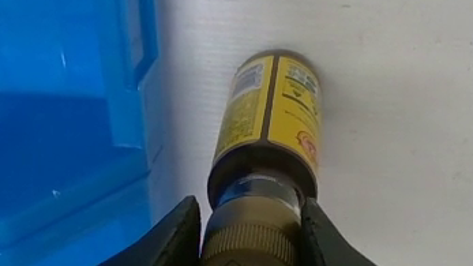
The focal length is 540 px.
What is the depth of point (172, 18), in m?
0.257
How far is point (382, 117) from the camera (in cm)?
27.3
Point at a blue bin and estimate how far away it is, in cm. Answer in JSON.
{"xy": [2, 167], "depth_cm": 21.5}
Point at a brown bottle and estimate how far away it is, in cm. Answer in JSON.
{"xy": [265, 167], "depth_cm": 16.9}
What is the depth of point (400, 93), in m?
0.267
